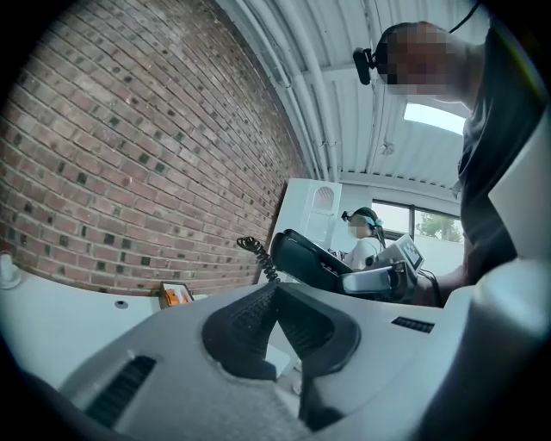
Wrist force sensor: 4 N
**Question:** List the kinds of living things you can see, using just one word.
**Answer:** People

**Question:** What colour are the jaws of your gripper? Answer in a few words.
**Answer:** They are black.

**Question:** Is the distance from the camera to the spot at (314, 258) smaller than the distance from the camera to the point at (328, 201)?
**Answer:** Yep.

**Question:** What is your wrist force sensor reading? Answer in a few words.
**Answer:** It reads 4 N.

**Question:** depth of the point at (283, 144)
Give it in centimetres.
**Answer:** 130.6 centimeters.

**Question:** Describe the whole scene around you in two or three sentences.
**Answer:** I'm in a bright room with a brick-patterned wall on the left and a white ceiling with pipes running along it. A person in a dark top with a head-mounted camera stands close by on the right, and another person in a light top is further back near the windows. There are white surfaces around me, with a small box holding something orange near the wall.

